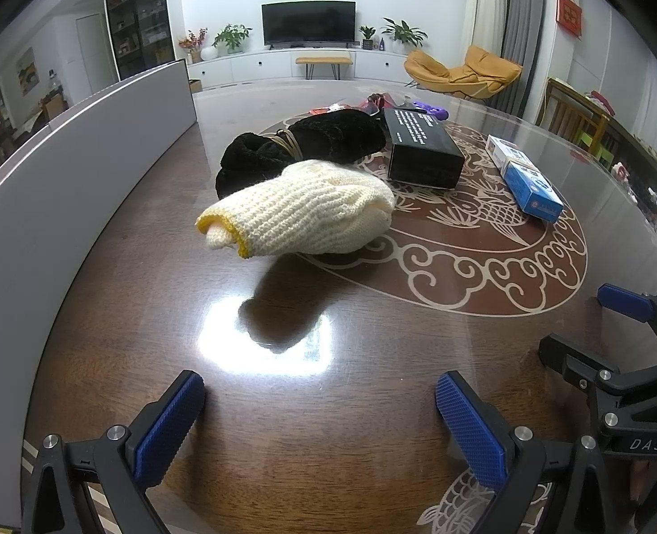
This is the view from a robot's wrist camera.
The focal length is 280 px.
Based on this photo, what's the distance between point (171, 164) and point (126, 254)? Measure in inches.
Looks like 5.1in.

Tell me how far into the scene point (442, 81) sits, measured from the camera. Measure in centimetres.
That's 146.6cm.

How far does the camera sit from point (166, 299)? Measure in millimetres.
137mm.

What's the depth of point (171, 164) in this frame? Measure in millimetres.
About 241mm from the camera.

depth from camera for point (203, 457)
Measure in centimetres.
About 8.7cm.

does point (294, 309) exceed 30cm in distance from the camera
no

